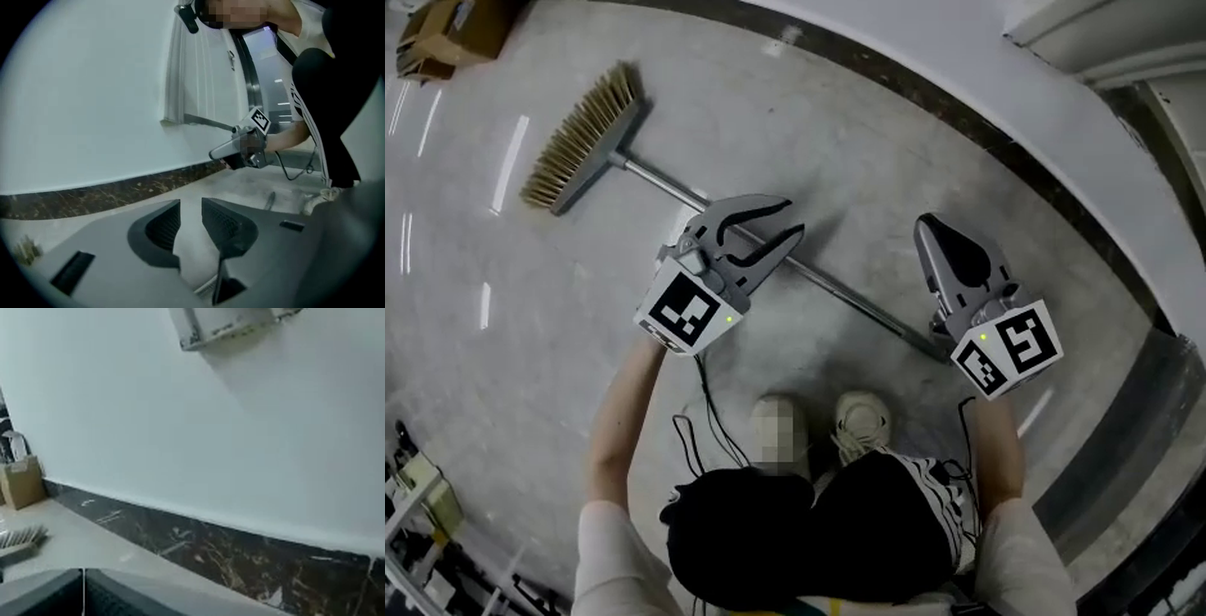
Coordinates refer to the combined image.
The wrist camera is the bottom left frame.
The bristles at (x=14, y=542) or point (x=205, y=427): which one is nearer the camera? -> point (x=205, y=427)
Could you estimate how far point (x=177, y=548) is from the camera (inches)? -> ~15.4 in
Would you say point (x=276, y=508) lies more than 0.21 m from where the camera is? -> yes
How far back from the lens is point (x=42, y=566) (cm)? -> ~40.8 cm
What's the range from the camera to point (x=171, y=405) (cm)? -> ~32.5 cm
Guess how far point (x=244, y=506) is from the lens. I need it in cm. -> ~31.0 cm
